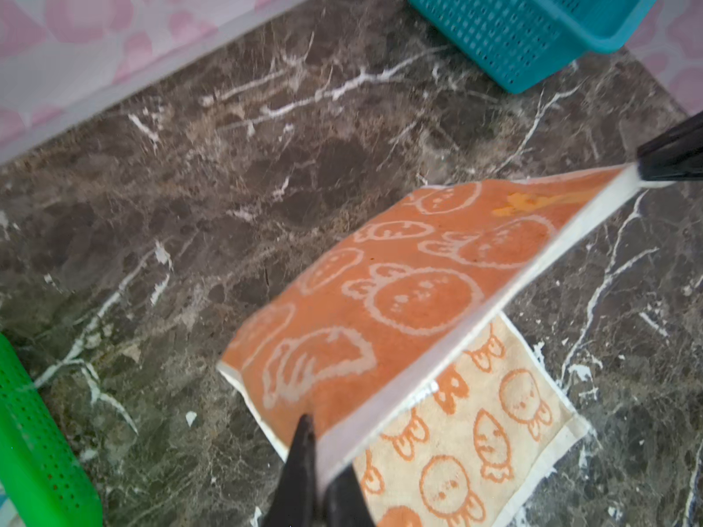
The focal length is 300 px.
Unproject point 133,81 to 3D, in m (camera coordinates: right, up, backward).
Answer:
(-0.237, 0.185, -0.292)

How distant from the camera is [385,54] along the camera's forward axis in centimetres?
37.8

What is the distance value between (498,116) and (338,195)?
239 mm

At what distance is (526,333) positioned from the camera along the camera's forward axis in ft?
1.132

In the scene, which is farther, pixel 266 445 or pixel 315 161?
pixel 315 161

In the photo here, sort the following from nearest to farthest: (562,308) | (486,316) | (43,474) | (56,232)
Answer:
(486,316) < (43,474) < (56,232) < (562,308)

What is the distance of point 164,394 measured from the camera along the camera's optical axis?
241mm

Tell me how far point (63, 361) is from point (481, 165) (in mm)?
468

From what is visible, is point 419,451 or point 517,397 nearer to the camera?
point 419,451

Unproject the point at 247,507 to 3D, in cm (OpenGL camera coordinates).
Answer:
(-8.9, -19.3, -24.1)

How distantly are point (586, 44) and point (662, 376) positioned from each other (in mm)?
342

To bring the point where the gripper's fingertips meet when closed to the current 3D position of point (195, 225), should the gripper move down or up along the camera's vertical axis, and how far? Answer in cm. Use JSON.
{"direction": "up", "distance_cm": 8.5}

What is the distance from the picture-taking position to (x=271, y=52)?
33.9cm

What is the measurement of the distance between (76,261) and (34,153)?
0.113 m

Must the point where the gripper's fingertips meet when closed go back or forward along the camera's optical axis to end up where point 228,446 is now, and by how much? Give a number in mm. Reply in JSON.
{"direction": "forward", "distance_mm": 153}

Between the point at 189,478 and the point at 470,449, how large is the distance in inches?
10.16

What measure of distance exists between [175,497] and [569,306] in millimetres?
434

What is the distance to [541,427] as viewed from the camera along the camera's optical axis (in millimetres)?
326

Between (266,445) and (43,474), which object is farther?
(266,445)

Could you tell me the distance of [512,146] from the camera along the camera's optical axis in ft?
1.296

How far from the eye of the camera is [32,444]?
0.551 feet

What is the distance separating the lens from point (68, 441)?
0.706 ft

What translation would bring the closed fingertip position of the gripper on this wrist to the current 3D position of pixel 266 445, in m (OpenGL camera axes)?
(-0.063, -0.100, -0.161)

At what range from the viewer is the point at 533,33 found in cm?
32.7

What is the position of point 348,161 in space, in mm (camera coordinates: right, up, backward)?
(-6, 107, -334)

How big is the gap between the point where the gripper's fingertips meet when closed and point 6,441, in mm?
181

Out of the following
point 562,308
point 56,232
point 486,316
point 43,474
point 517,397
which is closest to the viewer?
point 486,316
